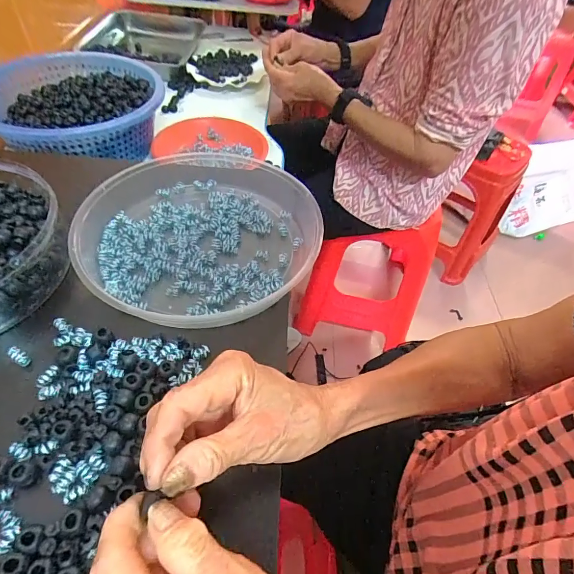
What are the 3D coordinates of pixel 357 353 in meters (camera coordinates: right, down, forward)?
(0.225, 0.212, 1.201)

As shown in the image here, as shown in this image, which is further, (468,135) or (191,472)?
(468,135)

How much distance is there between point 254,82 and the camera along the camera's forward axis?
0.847 m

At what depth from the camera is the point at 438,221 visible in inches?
34.99

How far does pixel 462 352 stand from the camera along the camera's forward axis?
33.2 cm

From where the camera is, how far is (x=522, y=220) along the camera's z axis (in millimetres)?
1582

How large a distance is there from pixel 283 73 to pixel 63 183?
423mm

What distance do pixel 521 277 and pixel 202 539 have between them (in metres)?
1.711

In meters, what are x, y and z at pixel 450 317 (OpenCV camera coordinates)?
(0.636, 0.118, 1.466)

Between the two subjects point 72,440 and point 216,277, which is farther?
point 216,277

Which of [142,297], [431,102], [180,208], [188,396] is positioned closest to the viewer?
[188,396]

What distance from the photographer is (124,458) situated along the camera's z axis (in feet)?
0.821

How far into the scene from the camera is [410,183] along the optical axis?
749 millimetres

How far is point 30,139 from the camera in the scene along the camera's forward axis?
52.4cm

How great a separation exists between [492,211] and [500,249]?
44.1cm

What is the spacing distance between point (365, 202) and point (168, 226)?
1.624ft

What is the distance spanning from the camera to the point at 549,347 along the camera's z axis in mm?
302

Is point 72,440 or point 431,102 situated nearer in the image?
point 72,440

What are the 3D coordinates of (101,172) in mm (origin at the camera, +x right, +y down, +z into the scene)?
(-249, -155, 507)

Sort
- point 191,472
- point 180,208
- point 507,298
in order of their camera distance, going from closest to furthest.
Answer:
point 191,472 → point 180,208 → point 507,298

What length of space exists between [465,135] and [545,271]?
1.278 meters

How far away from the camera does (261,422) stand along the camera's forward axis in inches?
8.41

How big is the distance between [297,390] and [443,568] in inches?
7.54
